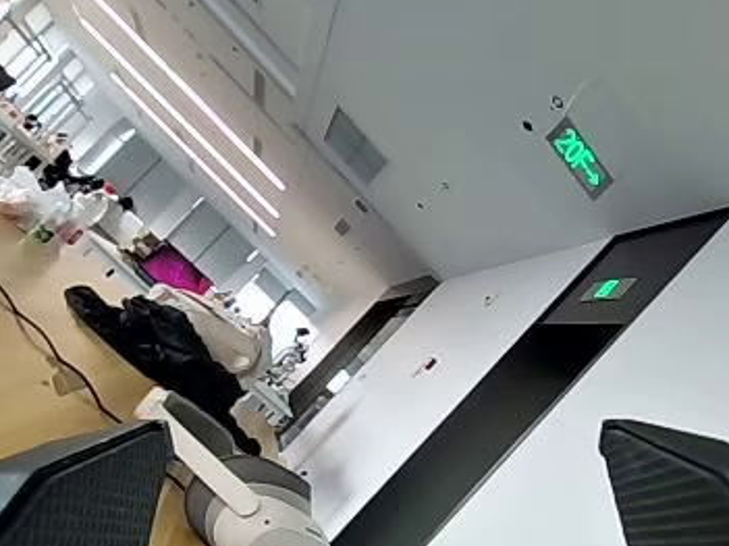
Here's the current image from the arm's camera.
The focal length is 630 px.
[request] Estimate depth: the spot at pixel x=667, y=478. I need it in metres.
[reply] 0.077
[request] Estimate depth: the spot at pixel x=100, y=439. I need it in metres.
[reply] 0.085
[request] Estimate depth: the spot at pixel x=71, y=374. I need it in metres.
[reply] 0.773
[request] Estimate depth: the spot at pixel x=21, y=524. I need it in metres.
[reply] 0.063
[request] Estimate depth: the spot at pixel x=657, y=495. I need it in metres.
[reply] 0.080
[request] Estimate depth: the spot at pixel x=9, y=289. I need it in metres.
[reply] 0.893
